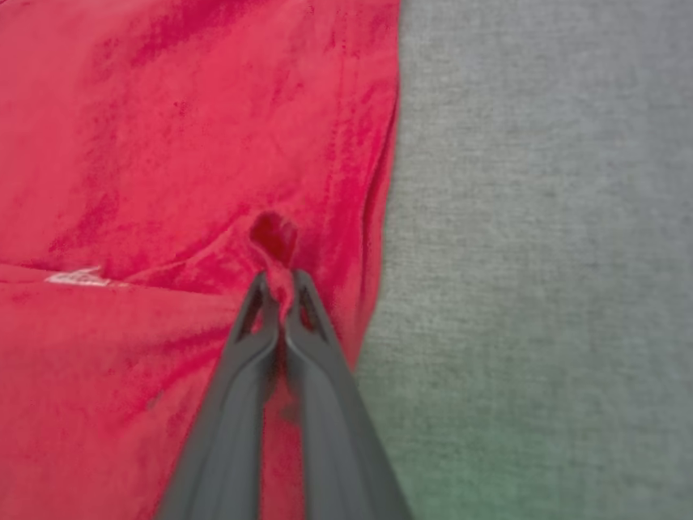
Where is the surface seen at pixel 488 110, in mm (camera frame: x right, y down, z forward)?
(42, -46, 128)

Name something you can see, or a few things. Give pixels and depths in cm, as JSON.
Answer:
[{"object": "small white logo", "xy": [78, 277], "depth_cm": 11.4}]

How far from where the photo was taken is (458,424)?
10.0cm

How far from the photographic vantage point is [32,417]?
0.100 m

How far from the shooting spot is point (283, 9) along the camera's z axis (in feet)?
0.461

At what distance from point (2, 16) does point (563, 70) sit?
0.250 meters

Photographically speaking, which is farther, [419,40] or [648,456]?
[419,40]

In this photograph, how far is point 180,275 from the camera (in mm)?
113

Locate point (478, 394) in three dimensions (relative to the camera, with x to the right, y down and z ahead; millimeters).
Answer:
(31, 33, 102)

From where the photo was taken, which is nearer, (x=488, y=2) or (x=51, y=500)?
(x=51, y=500)

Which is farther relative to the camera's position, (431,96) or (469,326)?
(431,96)

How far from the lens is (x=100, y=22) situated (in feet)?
0.484

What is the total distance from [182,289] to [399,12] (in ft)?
0.393

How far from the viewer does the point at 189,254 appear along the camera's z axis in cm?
11.6

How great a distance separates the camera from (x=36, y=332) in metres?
0.105

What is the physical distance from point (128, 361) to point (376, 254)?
0.252ft

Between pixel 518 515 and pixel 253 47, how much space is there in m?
0.159

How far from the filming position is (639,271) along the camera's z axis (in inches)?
4.32
